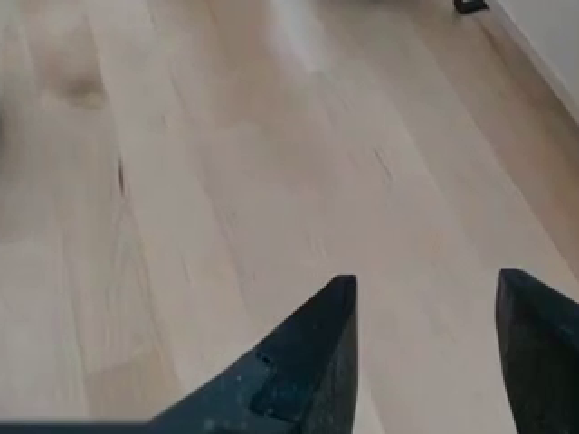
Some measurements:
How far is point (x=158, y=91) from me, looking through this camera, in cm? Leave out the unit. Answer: 44.1
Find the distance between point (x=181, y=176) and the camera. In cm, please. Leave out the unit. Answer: 40.2
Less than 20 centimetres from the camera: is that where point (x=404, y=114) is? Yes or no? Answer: No
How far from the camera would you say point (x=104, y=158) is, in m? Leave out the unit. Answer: 0.416
